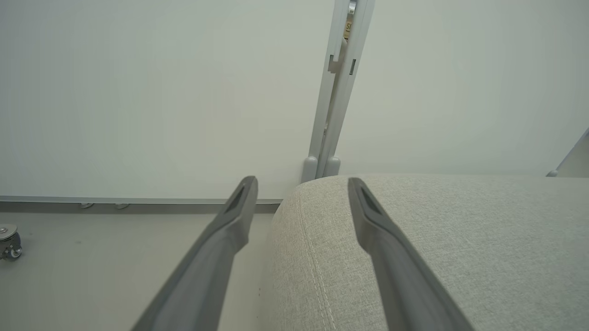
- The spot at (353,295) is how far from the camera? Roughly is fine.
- 21 centimeters
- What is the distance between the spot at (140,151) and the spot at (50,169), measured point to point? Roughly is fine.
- 24 centimeters
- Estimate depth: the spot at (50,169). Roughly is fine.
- 54 centimeters
